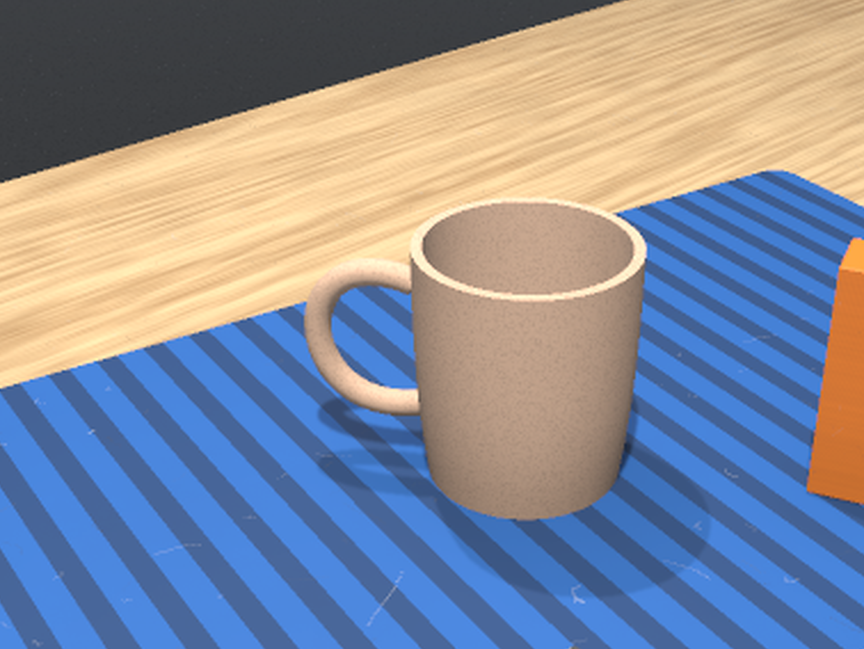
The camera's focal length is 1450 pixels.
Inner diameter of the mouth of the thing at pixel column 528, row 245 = 7.3 centimetres
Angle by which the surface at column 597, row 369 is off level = 88°
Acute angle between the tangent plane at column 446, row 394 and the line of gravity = 3°
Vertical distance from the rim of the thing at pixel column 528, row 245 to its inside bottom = 8.3 centimetres
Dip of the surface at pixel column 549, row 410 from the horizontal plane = 87°
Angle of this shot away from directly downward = 61°
